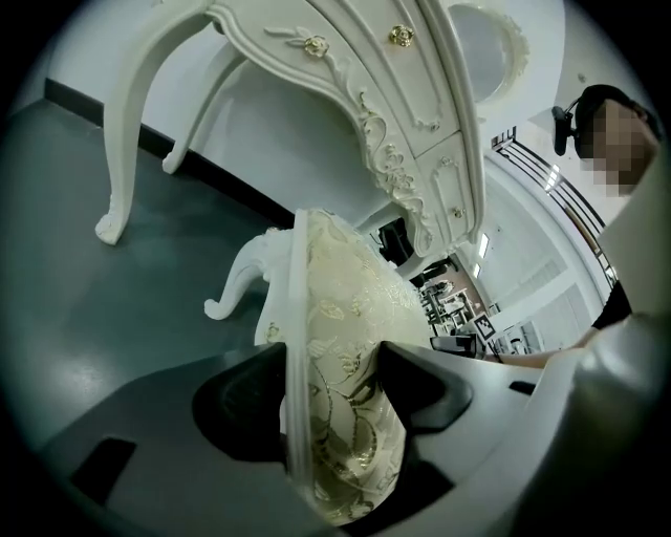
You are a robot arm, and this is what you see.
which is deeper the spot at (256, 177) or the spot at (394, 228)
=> the spot at (394, 228)
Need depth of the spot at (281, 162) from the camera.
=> 0.579 metres
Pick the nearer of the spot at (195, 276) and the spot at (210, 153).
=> the spot at (195, 276)
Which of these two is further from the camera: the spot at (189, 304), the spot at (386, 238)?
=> the spot at (386, 238)
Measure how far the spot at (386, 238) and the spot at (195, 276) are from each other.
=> 1.055 metres
